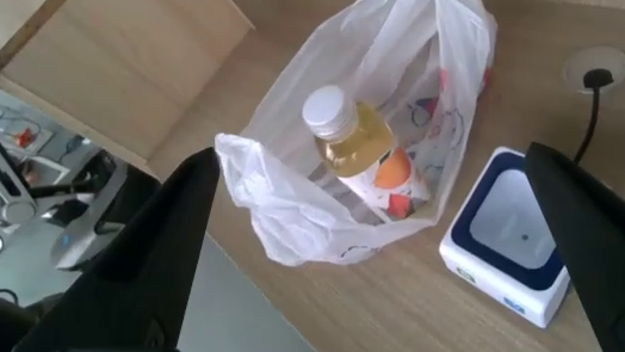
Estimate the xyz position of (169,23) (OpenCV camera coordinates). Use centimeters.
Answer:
(-23.9, -25.8, 67.7)

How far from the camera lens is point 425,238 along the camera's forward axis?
40.2cm

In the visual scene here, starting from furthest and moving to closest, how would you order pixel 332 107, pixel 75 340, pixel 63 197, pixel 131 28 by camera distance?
1. pixel 63 197
2. pixel 131 28
3. pixel 332 107
4. pixel 75 340

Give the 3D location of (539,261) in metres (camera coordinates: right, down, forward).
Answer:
(0.175, 0.066, 0.288)

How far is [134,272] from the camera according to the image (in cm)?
8.2

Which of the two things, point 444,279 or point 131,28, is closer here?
point 444,279

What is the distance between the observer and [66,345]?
2.73 inches

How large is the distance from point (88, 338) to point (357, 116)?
26.9 centimetres

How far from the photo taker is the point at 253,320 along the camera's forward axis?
1374mm

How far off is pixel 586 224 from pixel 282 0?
30.42 inches

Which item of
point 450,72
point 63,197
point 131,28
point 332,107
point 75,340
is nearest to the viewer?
point 75,340

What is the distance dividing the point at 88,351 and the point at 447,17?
0.394 metres

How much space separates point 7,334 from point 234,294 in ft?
3.192

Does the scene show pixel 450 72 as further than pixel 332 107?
Yes

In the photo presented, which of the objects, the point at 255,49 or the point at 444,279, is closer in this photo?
the point at 444,279

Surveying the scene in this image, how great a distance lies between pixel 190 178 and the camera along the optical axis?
0.363 ft

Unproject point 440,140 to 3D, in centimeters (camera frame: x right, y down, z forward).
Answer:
(13.5, -3.8, 40.4)

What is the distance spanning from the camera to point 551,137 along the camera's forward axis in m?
0.393

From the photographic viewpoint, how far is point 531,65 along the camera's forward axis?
0.447 m

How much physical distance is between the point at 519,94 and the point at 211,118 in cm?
49.5

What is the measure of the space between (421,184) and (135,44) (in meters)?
0.533

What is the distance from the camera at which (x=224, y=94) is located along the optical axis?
2.360 feet

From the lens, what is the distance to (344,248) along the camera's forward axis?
0.392 meters
